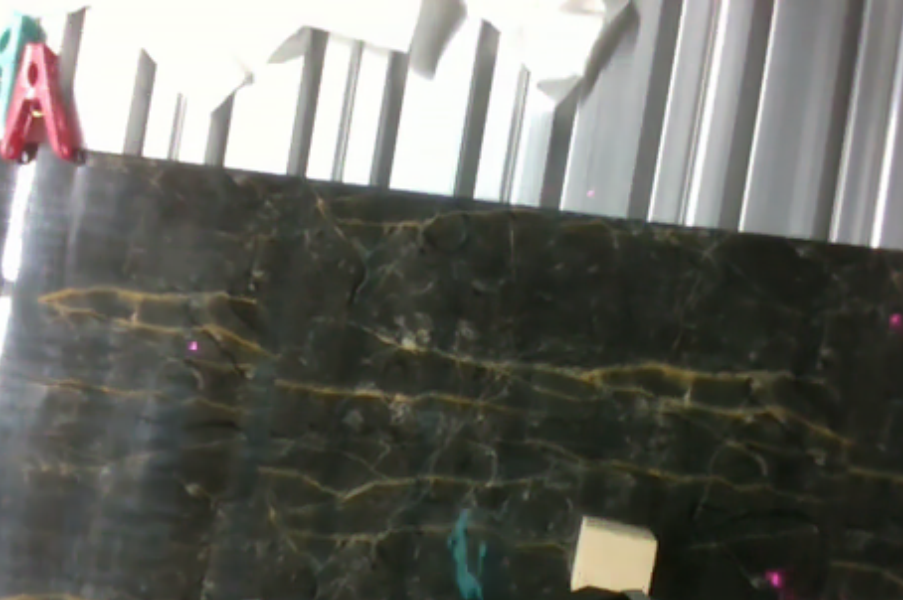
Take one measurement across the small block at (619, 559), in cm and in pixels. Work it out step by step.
True size ≈ 3.2 cm
Endpoints: (575, 551), (653, 566)
Size in pixels = √((653 - 575)² + (566 - 551)²) = 79 px
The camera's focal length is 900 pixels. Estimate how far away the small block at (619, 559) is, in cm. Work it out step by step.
Depth = focal length · true size / size in pixels = 900 · 3.2 / 79 = 36.5 cm
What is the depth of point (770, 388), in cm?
39.1
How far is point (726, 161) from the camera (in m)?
0.392
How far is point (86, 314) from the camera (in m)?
0.418
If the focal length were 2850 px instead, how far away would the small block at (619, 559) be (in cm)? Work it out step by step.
Depth = focal length · true size / size in pixels = 2850 · 3.2 / 79 = 115.4 cm
